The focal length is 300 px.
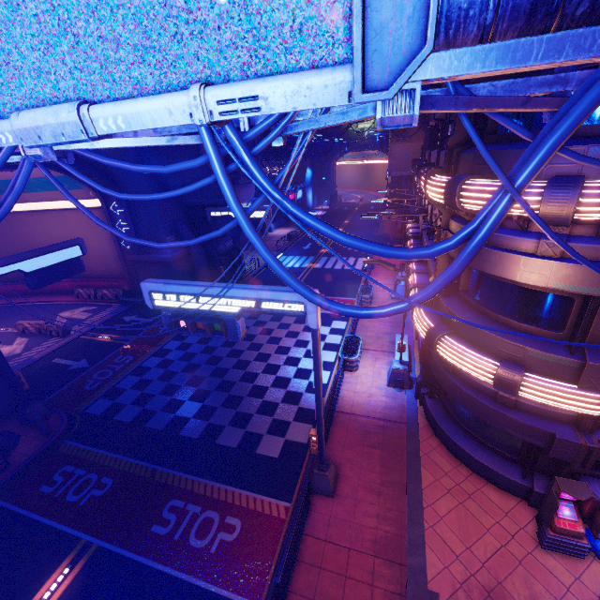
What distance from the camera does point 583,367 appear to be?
281 inches

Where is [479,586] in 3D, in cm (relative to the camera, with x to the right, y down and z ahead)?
(460, 733, 768)

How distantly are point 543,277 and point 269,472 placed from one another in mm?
10519

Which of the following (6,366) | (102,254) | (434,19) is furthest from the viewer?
(102,254)

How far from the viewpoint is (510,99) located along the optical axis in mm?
3395

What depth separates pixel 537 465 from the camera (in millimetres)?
9195

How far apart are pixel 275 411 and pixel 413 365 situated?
24.8ft

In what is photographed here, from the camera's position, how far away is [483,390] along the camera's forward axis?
9.55 metres

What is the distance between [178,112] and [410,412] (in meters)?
13.4

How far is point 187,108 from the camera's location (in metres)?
2.64

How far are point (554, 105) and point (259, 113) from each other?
3.82 meters

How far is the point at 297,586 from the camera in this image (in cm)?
792

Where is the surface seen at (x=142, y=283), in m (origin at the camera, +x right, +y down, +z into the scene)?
(-4.60, -0.48, 8.73)

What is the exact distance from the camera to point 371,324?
19.7 meters

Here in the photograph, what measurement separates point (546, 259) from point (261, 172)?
267 inches

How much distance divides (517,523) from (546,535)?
2.89ft

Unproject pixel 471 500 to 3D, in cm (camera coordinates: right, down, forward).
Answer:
(545, 638, 956)

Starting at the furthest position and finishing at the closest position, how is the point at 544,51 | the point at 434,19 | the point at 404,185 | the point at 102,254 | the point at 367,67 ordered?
the point at 404,185 > the point at 102,254 > the point at 544,51 > the point at 367,67 > the point at 434,19

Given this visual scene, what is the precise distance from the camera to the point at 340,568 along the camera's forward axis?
8.20 meters

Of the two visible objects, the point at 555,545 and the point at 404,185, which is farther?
the point at 404,185

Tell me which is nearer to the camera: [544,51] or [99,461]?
[544,51]

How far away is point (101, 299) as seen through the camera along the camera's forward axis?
1059 inches

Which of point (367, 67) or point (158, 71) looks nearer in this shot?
point (367, 67)
